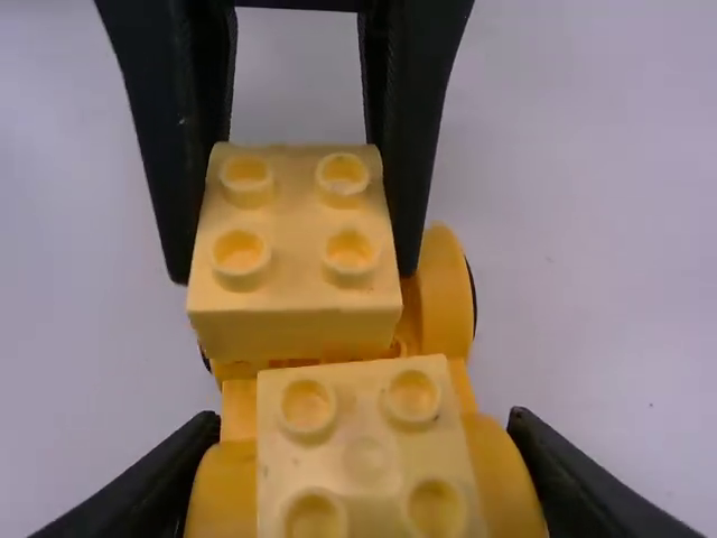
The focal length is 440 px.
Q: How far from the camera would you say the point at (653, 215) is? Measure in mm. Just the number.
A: 151
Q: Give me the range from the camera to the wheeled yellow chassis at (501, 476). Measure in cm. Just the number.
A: 6.8
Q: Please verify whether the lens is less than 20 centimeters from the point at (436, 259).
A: Yes
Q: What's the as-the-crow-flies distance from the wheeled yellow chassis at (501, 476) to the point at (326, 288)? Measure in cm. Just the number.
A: 4.0
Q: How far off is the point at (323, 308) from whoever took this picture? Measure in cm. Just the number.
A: 6.7
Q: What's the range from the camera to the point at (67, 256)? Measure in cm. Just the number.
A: 13.1
